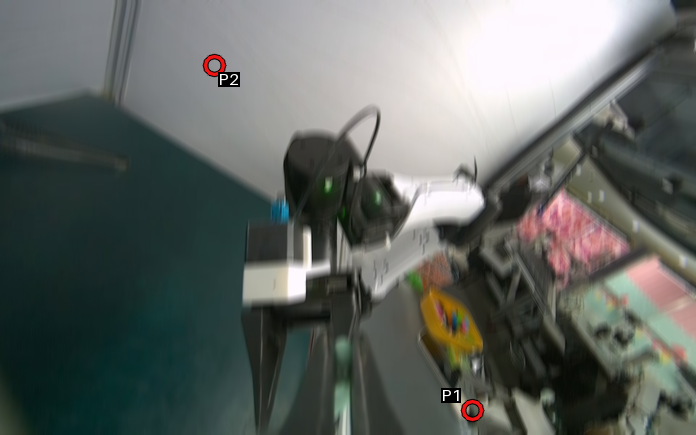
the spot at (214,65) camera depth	62.4 centimeters
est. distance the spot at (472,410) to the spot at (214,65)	113.8 centimeters
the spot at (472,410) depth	70.7 centimeters
